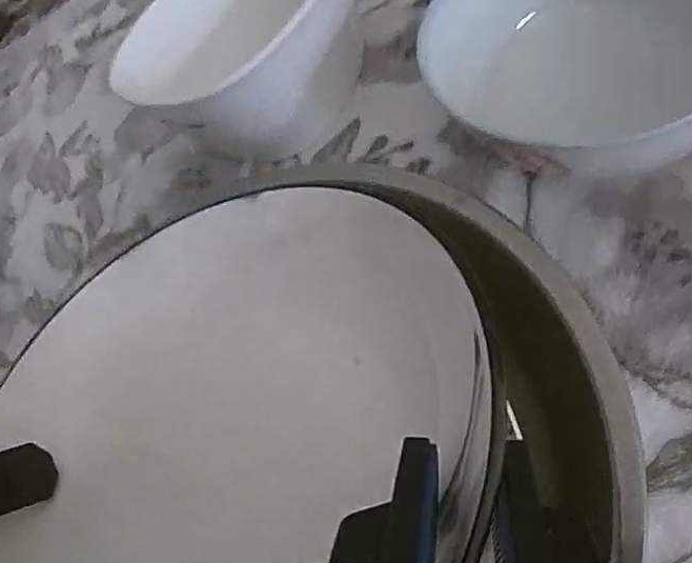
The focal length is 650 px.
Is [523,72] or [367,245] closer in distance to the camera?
[367,245]

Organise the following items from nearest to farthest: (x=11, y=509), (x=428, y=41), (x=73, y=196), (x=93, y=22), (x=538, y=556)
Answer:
1. (x=538, y=556)
2. (x=11, y=509)
3. (x=428, y=41)
4. (x=73, y=196)
5. (x=93, y=22)

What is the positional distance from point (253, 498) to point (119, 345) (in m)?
0.08

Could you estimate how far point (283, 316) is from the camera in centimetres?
18.1

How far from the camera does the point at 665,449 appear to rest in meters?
0.17

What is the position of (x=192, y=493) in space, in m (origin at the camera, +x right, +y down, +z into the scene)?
(-0.045, 0.060, 0.176)

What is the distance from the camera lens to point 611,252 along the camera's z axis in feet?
0.66

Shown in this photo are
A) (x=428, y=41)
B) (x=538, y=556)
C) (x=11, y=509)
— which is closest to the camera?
(x=538, y=556)

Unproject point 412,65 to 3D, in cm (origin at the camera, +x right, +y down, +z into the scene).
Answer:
(2.8, -9.8, 28.1)

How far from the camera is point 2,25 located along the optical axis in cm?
54.1

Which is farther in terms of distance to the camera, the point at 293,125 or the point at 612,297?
the point at 293,125

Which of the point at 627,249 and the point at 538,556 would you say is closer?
the point at 538,556

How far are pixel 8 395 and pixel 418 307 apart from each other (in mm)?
151

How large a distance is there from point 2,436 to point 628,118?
0.806ft

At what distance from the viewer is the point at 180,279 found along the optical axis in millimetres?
203

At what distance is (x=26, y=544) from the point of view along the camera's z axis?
18.2 centimetres

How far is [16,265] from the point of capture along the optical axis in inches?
14.05

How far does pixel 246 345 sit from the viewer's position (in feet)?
0.61

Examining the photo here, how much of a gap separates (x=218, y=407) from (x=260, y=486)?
0.093ft

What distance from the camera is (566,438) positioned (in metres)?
0.15

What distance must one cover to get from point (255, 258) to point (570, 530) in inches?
5.06

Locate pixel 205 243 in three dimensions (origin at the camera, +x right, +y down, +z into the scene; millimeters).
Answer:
(-44, -12, 200)

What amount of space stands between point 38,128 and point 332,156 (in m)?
0.27
